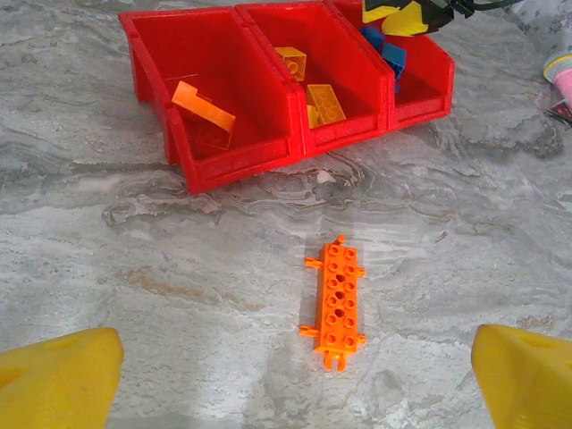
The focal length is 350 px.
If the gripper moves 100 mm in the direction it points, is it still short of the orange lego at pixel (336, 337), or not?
yes

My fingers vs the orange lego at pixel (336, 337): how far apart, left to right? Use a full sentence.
The lateral move that lines the hand up with the orange lego at pixel (336, 337) is 35 mm right.

